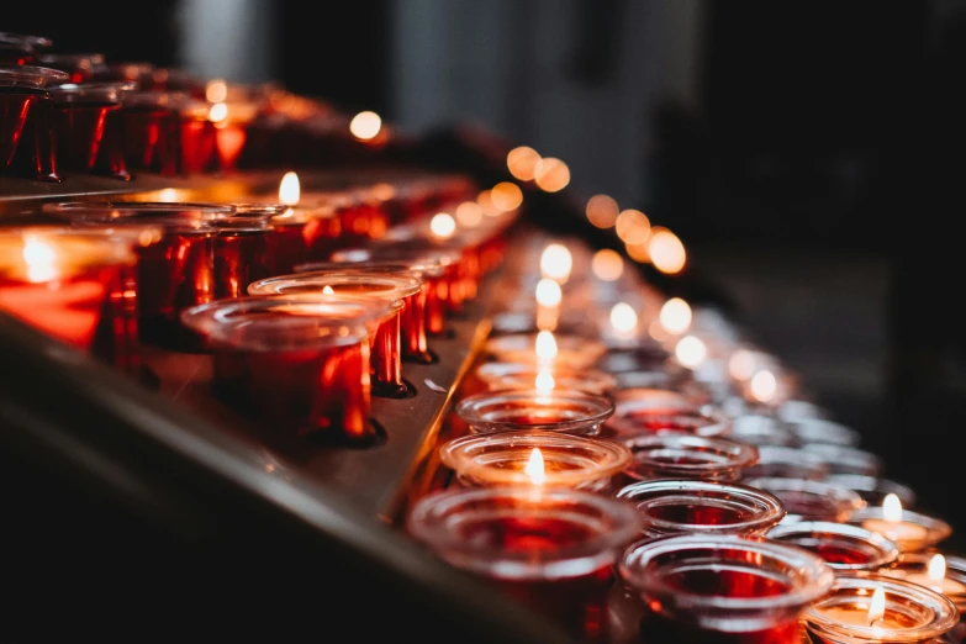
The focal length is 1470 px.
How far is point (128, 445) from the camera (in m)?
0.359
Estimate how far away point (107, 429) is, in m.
0.359
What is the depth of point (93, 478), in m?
0.358
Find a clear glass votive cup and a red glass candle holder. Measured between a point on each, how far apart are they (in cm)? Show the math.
Clear glass votive cup: at (702, 507), depth ≈ 52.5 cm
Red glass candle holder: at (533, 545), depth ≈ 44.1 cm
Difference across the image ≈ 6.3 cm
Depth difference = 52.5 - 44.1 = 8.4 cm
Distance = √(difference across the image² + depth difference²) = √(6.3² + 8.4²) = 10.5 cm
